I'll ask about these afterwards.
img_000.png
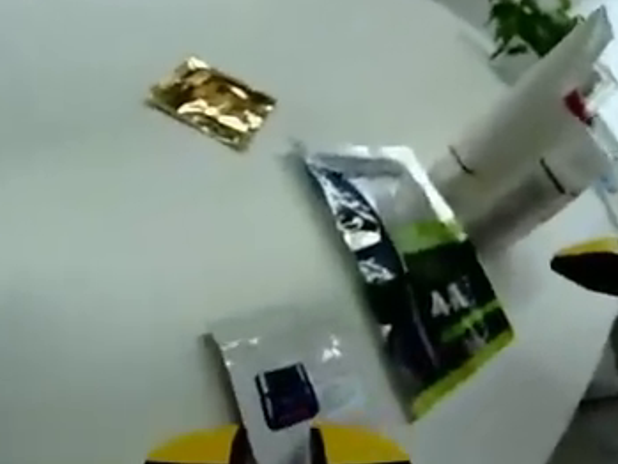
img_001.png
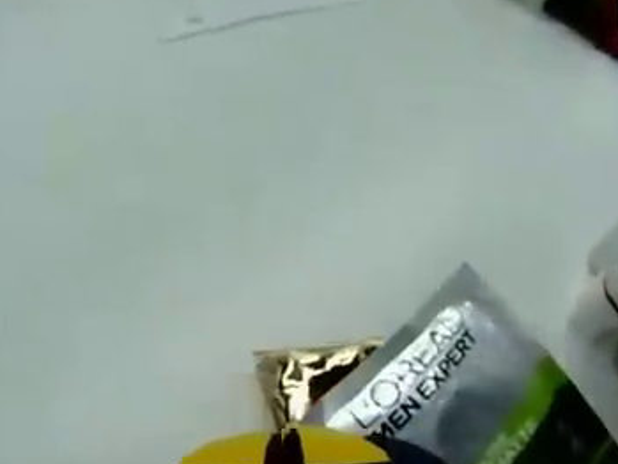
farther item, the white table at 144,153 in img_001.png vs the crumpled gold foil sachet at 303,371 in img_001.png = the white table
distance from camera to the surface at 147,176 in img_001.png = 0.184 meters
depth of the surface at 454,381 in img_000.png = 0.180 meters
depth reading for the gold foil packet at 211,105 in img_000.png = 0.204 meters
